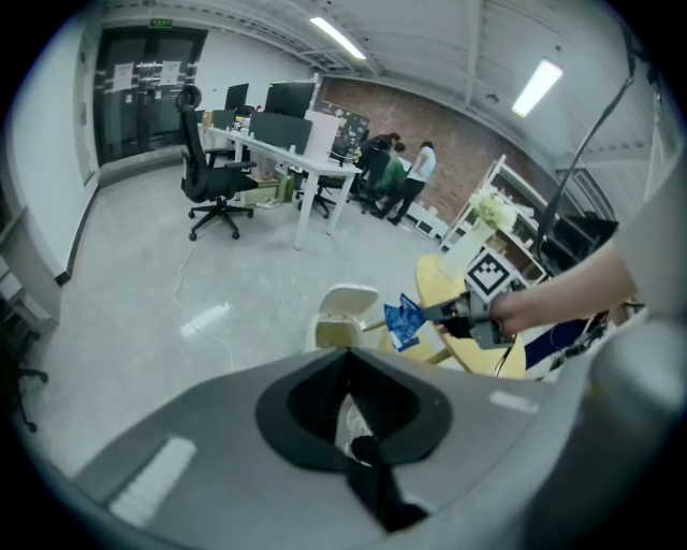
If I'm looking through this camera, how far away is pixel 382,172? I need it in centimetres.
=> ~221.1 centimetres
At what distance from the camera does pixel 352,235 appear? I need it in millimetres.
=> ~1976 millimetres
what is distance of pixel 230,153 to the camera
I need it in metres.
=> ~1.812 metres
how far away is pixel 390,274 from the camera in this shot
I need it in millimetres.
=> ~1692 millimetres
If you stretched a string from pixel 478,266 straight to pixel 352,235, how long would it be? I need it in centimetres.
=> ~180.3 centimetres
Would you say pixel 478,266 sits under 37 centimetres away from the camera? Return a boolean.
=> true
